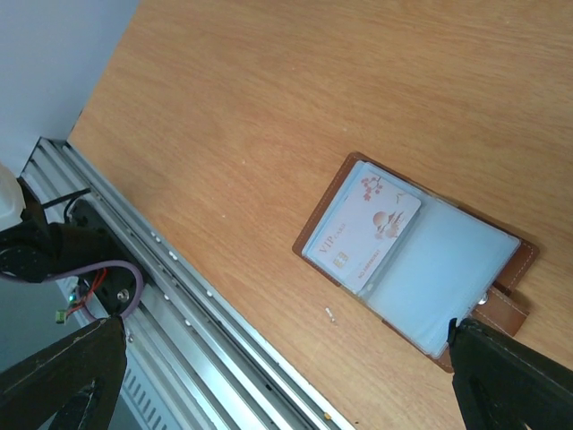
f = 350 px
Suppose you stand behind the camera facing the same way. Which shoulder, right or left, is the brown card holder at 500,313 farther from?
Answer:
left
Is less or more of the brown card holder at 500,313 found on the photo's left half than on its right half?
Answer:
less
